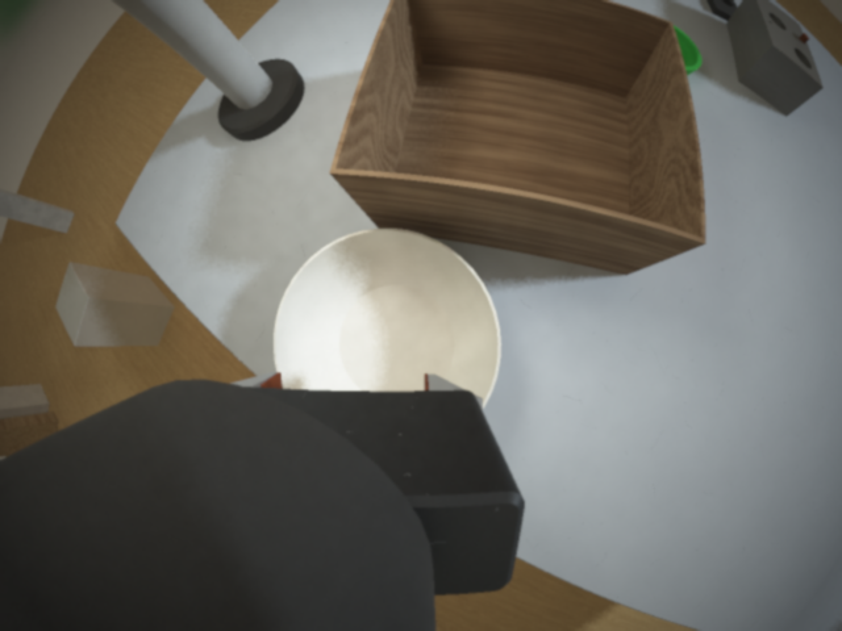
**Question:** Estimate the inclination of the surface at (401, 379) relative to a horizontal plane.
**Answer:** 0°

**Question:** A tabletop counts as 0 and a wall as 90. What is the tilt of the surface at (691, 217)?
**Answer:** 90°

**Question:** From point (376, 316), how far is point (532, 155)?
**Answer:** 16.7 centimeters

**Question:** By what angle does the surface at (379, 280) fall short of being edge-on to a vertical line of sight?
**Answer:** 49°

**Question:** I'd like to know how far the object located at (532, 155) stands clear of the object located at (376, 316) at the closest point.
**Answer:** 1.0 centimeters

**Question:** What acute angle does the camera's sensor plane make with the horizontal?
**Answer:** 8°

